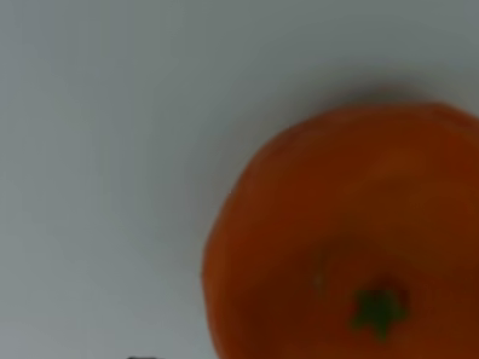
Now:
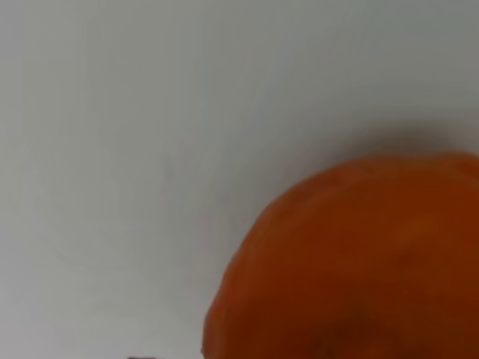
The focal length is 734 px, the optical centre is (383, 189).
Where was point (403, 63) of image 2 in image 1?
[397, 22]
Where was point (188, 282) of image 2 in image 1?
[195, 216]
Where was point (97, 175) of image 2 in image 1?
[113, 115]
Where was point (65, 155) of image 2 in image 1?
[84, 95]
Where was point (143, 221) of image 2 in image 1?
[155, 159]
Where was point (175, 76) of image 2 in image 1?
[190, 26]
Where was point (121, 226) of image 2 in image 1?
[134, 163]
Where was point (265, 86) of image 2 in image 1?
[272, 38]
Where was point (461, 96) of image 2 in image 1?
[447, 54]
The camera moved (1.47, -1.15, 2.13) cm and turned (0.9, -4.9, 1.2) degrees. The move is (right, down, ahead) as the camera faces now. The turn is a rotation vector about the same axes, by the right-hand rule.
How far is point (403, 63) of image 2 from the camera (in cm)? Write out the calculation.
Same point in image 1: (397, 22)
Lens distortion: small
Corrected for the turn = (397, 22) rotated by (-0.9, 4.9, -1.2) degrees = (456, 32)
Disparity in x = 456 - 403 = 53 px
Pixels from centre = 456 - 383 = 73 px
Depth = (focal length · move right - pixels from centre · move ahead) / disparity = (734 · 1.47 - 73 · 2.13) / 53 = (1078.98 - 155.49) / 53 = 923.49 / 53 = 17.4 cm
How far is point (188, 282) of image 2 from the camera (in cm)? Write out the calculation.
Same point in image 1: (195, 216)
Lens distortion: small
Corrected for the turn = (195, 216) rotated by (-0.9, 4.9, -1.2) degrees = (261, 230)
Disparity in x = 261 - 188 = 73 px
Pixels from centre = 261 - 383 = -122 px
Depth = (focal length · move right - pixels from centre · move ahead) / disparity = (734 · 1.47 - (-122) · 2.13) / 73 = (1078.98 - (-259.86)) / 73 = 1338.84 / 73 = 18.3 cm
